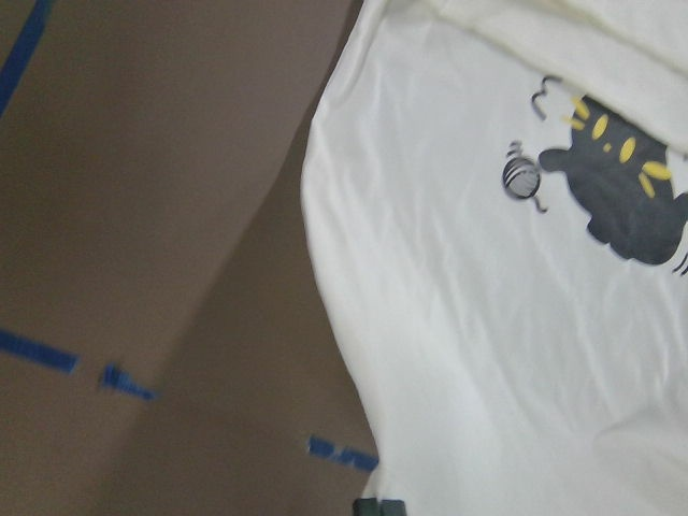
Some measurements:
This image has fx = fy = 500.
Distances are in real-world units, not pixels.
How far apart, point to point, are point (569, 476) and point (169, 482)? Approx. 288 millimeters
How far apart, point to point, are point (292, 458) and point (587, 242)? Approx. 271 millimeters
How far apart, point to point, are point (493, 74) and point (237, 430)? Approx. 304 millimeters
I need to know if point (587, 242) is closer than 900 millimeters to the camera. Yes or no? Yes
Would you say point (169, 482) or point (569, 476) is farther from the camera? Point (569, 476)
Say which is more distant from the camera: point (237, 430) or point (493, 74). Point (493, 74)
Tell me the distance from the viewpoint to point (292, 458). Approx. 316 millimeters
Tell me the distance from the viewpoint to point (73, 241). Approx. 284 millimeters
